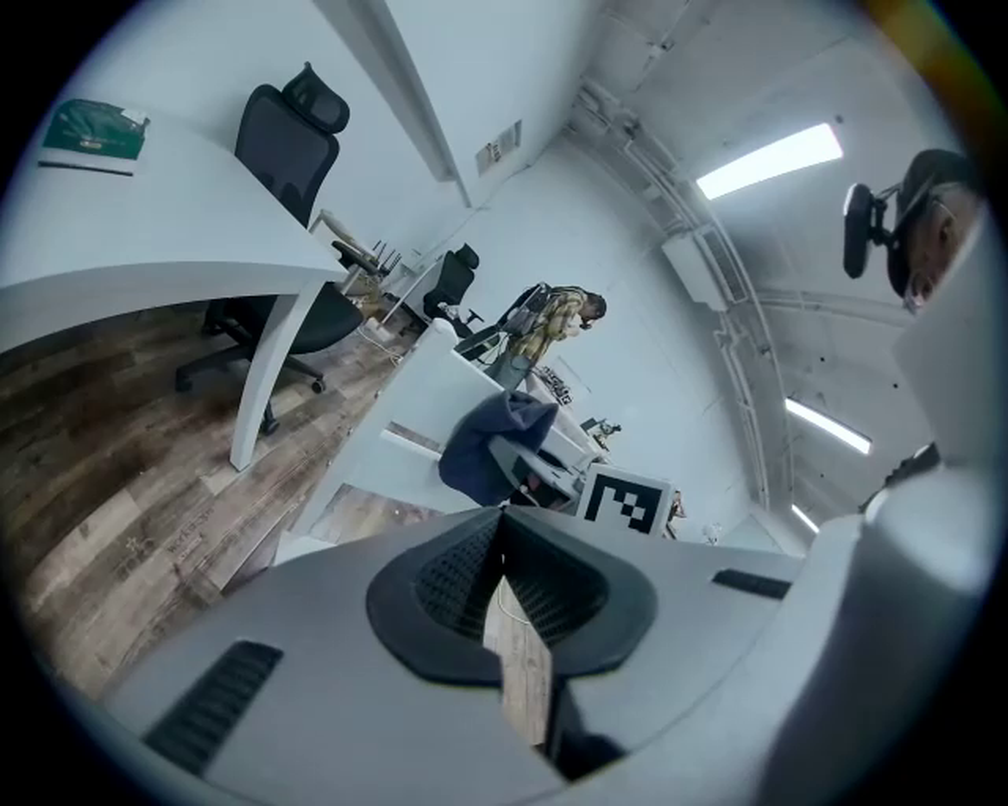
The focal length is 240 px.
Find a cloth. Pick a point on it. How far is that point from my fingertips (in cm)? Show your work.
Where the fingertips would meet: pixel (517, 506), depth ≈ 11.0 cm
Cloth: pixel (512, 416), depth ≈ 23.1 cm
Forward = object depth - fingertip depth = 23.1 - 11.0 = 12.1 cm
Right of the fingertips ≈ 0.4 cm
Down from the fingertips ≈ -3.4 cm
Straight-line distance = sqrt(forward^2 + right^2 + down^2) = sqrt(12.1^2 + 0.4^2 + (-3.4)^2) = 12.6 cm
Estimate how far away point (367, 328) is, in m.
1.696
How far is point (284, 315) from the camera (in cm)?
33.9
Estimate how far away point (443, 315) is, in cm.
216.8
